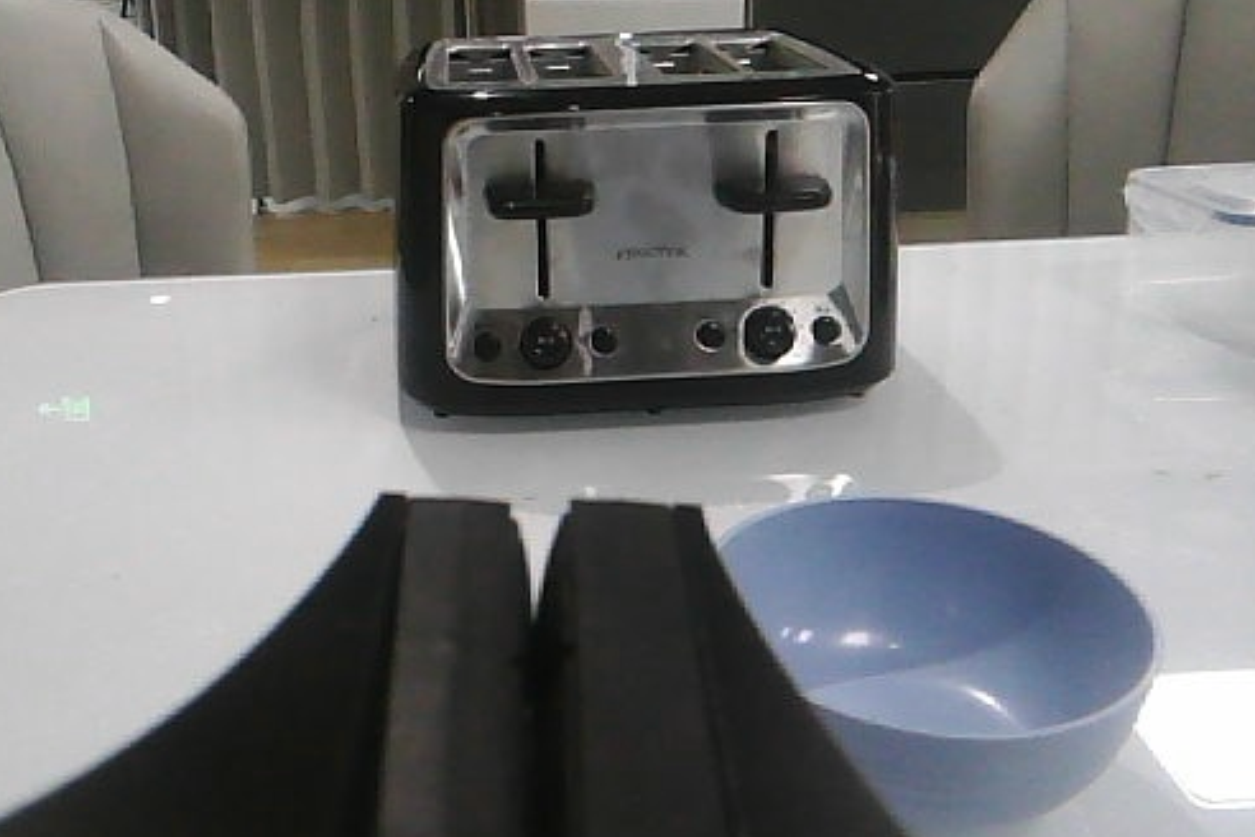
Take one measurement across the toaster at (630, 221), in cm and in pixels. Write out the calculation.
Physical size ≈ 24.9 cm
Opposite edges: (396, 230), (893, 212)
Size in the image = √((893 - 396)² + (230 - 212)²) = 497 px
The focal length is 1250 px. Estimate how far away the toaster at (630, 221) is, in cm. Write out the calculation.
Depth = focal length × physical size / size in the image = 1250 × 24.9 / 497 = 62.6 cm
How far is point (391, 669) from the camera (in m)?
0.09
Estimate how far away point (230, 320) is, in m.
0.83
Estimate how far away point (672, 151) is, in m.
0.61
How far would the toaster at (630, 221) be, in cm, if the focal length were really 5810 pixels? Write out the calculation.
Depth = focal length × physical size / size in the image = 5810 × 24.9 / 497 = 291.1 cm
